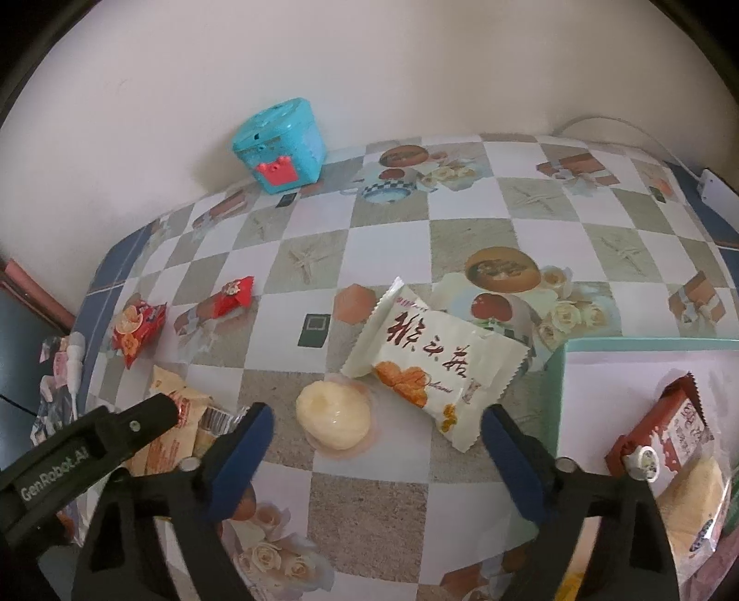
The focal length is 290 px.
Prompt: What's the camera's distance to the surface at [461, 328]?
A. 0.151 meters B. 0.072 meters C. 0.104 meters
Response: A

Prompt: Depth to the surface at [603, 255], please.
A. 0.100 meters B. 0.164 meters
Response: B

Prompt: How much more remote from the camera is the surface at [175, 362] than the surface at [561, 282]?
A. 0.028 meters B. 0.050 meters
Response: B

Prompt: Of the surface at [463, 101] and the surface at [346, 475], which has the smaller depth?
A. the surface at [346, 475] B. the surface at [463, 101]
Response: A

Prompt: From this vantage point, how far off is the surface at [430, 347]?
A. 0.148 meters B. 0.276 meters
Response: A

